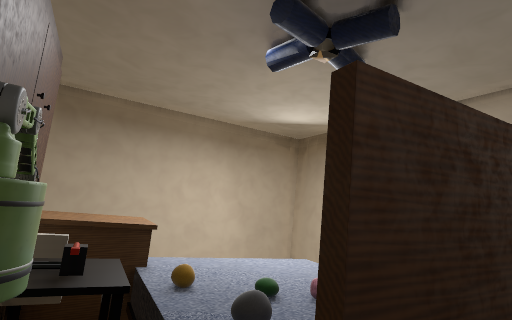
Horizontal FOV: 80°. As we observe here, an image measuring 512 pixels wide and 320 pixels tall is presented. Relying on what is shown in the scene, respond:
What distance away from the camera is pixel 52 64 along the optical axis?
2.21 meters

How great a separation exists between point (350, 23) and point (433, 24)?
698 mm

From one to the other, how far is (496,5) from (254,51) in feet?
6.60

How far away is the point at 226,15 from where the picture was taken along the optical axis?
2.64 metres

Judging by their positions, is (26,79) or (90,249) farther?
(90,249)

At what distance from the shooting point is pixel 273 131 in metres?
6.49

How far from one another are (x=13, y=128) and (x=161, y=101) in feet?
15.30

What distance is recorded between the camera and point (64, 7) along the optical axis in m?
2.77

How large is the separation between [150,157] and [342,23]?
4.02m

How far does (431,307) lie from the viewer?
20.06 inches

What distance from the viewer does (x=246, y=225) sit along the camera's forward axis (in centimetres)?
615.7

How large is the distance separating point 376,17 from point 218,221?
14.907 ft

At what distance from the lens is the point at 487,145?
2.090 feet

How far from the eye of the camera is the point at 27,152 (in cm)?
126.3

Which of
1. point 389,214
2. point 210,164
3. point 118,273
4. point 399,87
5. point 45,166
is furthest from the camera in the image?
point 210,164

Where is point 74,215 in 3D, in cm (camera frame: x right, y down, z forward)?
(-143.8, 44.0, 243.4)

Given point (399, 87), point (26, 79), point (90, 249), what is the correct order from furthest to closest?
point (90, 249) → point (26, 79) → point (399, 87)

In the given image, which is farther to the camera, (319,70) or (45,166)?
(45,166)

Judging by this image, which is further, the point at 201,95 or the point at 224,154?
the point at 224,154

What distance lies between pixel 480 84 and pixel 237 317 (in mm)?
3684

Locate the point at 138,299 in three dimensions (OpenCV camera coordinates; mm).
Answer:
(-748, 888, 1954)

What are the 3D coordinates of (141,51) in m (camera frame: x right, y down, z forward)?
(-1.292, -1.225, 3.467)

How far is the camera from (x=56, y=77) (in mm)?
2468
